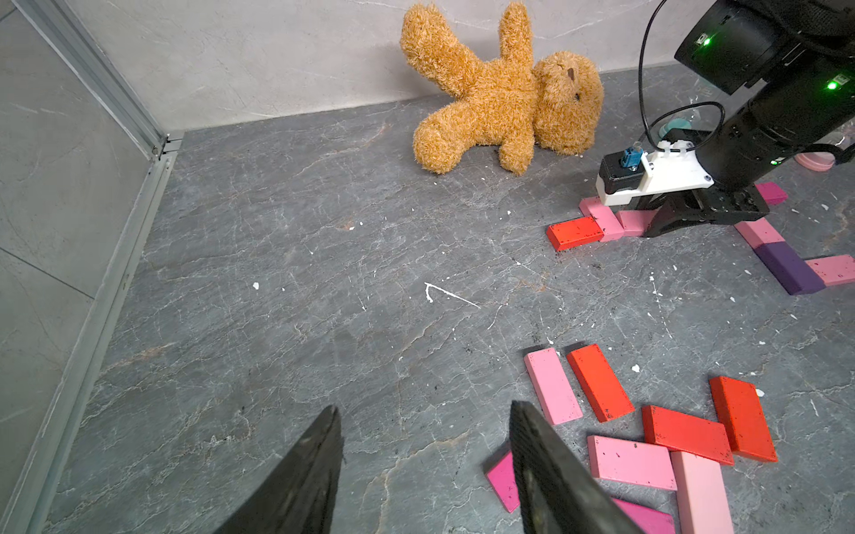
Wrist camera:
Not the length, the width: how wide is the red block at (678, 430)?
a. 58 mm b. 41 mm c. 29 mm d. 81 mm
c. 29 mm
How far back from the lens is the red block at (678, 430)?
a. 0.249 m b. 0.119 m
a. 0.249 m
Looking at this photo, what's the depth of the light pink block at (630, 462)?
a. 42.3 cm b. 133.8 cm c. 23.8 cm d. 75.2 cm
c. 23.8 cm
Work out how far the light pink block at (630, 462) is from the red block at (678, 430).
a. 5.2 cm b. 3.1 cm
a. 5.2 cm
